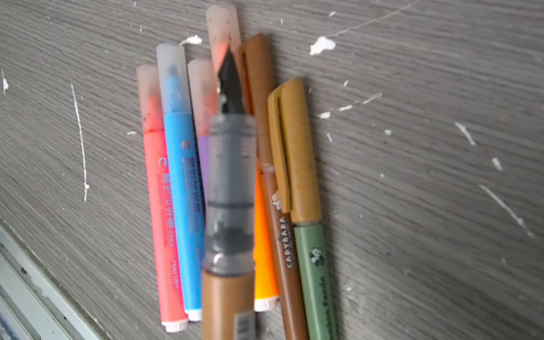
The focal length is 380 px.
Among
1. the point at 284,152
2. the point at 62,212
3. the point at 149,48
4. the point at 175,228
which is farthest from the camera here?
the point at 62,212

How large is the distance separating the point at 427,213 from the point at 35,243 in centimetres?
26.9

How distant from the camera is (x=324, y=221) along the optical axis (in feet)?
0.54

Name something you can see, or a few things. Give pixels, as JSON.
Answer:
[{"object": "brown fountain pen", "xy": [227, 306]}]

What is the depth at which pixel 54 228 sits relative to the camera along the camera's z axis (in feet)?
0.84

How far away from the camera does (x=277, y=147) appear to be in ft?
0.52

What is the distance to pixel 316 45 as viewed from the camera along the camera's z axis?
16.7 centimetres

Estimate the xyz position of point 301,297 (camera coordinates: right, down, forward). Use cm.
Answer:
(1.1, 5.1, 16.1)

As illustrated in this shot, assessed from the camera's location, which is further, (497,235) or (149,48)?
(149,48)

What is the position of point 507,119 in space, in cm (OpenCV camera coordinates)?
(7.8, -1.6, 13.6)

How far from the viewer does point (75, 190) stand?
245mm

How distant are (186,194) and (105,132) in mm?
87

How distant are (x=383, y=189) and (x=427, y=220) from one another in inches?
0.73

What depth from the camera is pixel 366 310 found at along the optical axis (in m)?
0.15

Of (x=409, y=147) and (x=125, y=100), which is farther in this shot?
(x=125, y=100)

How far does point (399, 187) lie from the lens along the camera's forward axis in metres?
0.15

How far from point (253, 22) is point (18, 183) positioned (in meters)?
0.23

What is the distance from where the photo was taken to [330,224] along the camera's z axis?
0.535 feet
